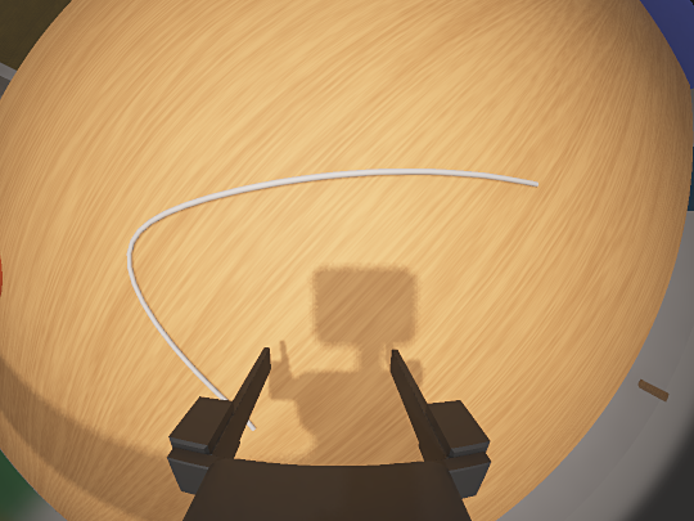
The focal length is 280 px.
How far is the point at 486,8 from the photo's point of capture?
0.602 ft

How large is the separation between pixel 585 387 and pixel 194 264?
43.2cm

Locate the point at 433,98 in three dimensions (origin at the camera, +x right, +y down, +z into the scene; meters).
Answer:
(0.068, -0.124, 0.186)

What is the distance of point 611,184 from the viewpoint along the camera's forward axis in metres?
0.215

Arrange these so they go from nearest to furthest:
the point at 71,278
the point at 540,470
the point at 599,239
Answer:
the point at 71,278 < the point at 599,239 < the point at 540,470

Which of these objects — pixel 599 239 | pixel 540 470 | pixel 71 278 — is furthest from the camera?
pixel 540 470

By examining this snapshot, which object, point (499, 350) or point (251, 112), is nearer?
point (251, 112)

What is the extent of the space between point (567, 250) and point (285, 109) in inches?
10.59

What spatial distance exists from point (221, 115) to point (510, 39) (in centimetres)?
28.2

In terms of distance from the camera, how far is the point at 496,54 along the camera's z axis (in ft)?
0.618

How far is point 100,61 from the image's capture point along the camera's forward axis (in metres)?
0.146

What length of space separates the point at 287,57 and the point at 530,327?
29.8 centimetres

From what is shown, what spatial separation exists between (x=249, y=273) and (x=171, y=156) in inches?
4.19

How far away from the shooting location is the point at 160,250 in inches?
6.79

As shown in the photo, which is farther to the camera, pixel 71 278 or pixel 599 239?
pixel 599 239

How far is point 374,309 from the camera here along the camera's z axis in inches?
7.61

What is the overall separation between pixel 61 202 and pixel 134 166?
0.096 m

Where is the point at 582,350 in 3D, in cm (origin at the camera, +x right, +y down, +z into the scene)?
(26.4, 9.4, 22.5)

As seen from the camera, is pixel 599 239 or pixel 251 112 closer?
pixel 251 112

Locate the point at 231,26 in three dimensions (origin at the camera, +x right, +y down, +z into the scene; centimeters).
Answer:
(-9.0, -19.5, 16.2)

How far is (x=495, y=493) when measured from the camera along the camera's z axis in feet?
0.766

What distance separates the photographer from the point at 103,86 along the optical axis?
15.1 centimetres

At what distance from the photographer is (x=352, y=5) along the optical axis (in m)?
0.172
